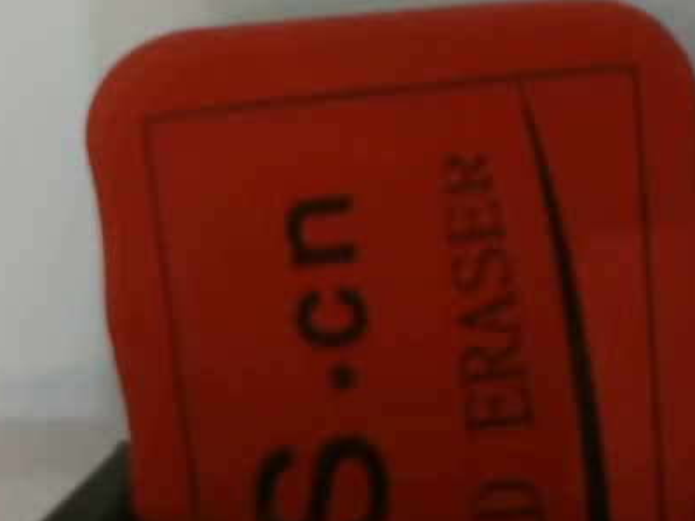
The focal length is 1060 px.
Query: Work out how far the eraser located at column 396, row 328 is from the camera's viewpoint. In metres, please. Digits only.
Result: 0.095
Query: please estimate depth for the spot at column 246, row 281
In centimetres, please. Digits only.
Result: 9.5
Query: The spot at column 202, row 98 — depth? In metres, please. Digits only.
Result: 0.093
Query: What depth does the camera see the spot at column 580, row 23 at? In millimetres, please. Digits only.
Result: 92
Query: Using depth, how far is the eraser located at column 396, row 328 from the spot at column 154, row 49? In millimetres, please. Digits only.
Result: 32
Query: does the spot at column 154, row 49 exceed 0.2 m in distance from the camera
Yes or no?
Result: no
